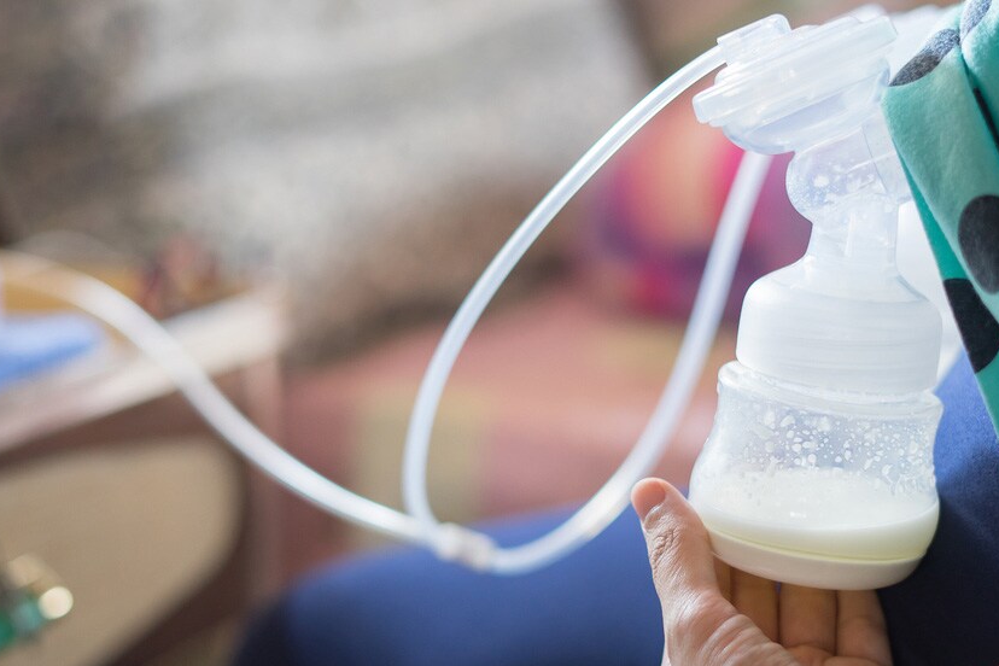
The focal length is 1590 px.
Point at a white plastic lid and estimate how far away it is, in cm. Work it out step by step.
Location: (796, 81)
Edge pixels: (695, 114), (892, 44)
Apparent span = √((892 − 695)² + (114 − 44)²) = 209 px
Actual span ≈ 5.8 cm
Depth = focal length × actual span / apparent span = 1590 × 5.8 / 209 = 44.1 cm
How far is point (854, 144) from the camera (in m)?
0.46
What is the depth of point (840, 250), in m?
0.48
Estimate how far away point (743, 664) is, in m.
0.44
